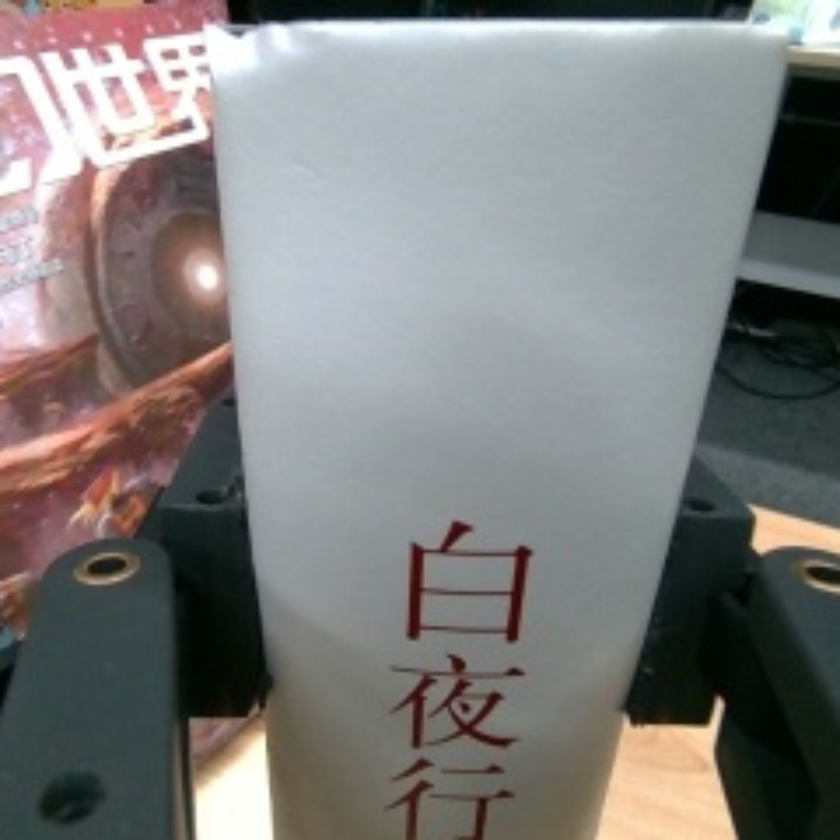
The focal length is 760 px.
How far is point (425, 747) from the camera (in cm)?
7.8
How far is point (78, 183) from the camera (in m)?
0.256
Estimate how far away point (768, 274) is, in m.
1.611
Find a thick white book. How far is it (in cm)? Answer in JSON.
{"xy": [495, 404], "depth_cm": 6.0}
